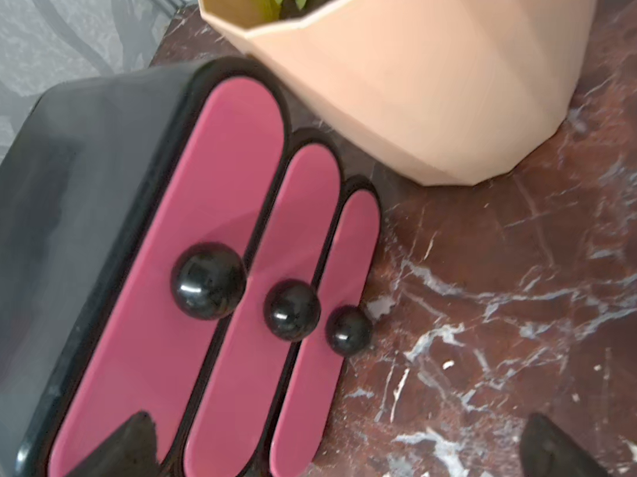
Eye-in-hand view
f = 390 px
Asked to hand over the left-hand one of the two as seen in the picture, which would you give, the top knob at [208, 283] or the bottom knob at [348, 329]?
The top knob
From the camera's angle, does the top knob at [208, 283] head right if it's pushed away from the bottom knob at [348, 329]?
No
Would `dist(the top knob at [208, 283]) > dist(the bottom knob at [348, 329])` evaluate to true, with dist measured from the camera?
No
